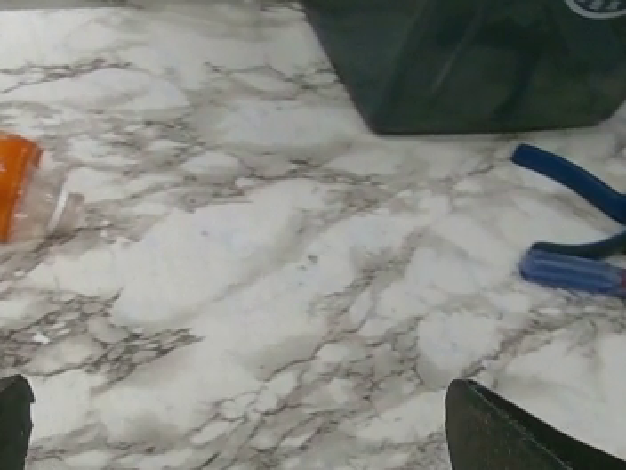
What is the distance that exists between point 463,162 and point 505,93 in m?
0.06

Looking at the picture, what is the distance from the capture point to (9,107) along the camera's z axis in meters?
0.49

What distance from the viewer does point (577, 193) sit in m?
0.60

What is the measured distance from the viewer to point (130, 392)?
37.6cm

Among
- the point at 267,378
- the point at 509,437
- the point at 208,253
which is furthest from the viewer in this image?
the point at 208,253

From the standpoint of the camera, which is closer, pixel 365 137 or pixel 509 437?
pixel 509 437

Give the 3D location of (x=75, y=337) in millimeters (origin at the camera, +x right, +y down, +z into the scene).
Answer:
(-136, 58, 387)

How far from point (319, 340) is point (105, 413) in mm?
139

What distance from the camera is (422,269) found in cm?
49.9

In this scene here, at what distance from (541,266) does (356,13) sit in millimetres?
242

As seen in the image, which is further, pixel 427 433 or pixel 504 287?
pixel 504 287

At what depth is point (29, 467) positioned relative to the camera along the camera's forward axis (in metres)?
0.33

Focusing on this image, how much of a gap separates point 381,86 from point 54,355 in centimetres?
31.6

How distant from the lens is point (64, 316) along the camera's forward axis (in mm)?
395

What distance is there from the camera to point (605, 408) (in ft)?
1.52

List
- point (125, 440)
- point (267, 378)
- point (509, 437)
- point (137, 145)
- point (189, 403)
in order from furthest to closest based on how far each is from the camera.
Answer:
1. point (137, 145)
2. point (267, 378)
3. point (189, 403)
4. point (125, 440)
5. point (509, 437)

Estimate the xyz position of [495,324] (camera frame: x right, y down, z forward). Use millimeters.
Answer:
(125, 63, 484)

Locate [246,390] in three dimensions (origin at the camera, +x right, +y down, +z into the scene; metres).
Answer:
(-0.039, 0.091, 0.397)

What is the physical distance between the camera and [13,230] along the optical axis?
410 millimetres

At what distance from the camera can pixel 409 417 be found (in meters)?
0.42

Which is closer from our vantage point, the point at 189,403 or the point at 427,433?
the point at 189,403

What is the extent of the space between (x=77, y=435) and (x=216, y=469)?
7.6 cm

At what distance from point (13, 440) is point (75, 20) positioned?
0.51 metres
